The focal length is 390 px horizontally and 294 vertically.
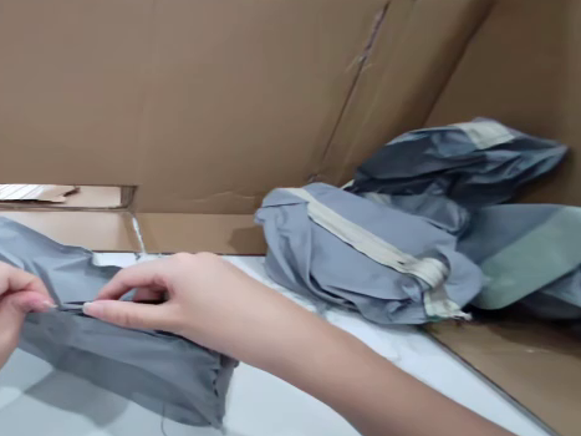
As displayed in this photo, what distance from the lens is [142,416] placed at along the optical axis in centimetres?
28.3

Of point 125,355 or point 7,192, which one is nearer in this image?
point 125,355

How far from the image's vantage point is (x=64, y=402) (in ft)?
0.87

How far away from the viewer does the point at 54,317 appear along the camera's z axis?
21.1 cm

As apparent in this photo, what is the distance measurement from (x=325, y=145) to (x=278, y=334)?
603mm

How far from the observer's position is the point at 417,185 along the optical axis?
72.7 cm

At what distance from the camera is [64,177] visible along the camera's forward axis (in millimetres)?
601

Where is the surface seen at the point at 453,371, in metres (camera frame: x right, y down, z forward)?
(0.134, 0.187, 0.462)

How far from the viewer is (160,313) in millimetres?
204

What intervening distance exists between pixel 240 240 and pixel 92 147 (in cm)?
31.3

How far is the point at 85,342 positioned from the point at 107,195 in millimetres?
600

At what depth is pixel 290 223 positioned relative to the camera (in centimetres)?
58.7

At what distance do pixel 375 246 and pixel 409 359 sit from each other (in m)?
0.18

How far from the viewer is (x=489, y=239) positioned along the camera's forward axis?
0.60m

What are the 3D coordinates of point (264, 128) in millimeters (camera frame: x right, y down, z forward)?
(-40, -190, 692)

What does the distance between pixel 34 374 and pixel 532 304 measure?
502 millimetres

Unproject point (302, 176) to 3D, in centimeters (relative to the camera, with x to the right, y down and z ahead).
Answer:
(1.7, -9.4, 77.7)

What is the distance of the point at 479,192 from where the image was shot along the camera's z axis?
0.67 meters

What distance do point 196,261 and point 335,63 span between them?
57.3 centimetres
